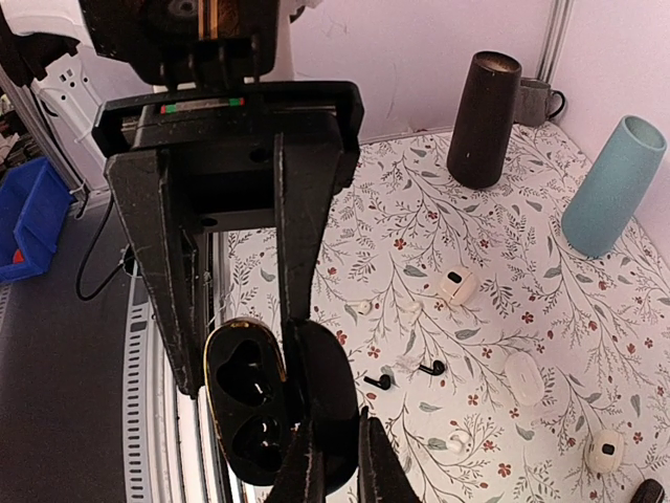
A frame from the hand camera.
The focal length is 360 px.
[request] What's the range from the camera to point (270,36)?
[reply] 6.6 cm
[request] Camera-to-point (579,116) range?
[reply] 58.2 cm
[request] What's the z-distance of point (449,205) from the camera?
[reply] 54.0 cm
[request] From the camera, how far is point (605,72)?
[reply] 47.3 cm
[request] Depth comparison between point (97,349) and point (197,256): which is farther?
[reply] point (97,349)
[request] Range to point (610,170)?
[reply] 35.6 cm
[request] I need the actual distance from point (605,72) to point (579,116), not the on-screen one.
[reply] 12.2 cm
